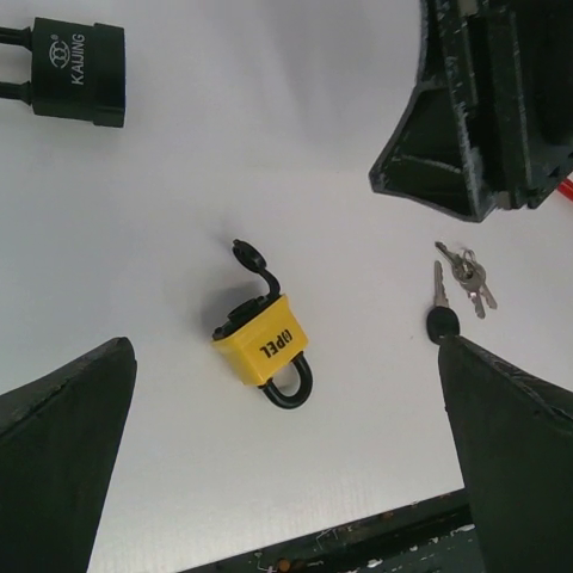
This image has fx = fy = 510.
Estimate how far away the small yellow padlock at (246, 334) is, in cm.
29.0
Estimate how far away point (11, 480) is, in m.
0.083
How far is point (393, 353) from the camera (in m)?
0.352
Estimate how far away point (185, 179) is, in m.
0.314
